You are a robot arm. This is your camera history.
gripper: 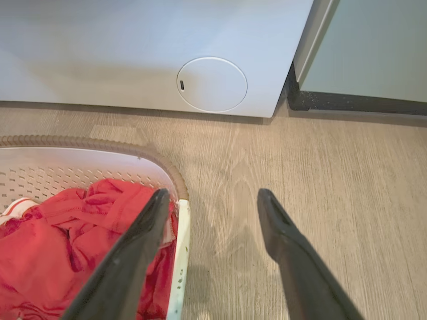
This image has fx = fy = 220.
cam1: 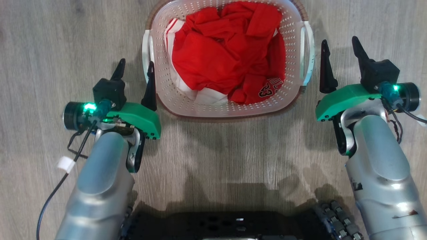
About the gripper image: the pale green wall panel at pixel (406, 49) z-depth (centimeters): 27.7
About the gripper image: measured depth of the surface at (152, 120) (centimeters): 43.4
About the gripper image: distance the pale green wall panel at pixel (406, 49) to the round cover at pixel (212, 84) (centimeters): 26.3
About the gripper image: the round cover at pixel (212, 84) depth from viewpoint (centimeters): 33.9
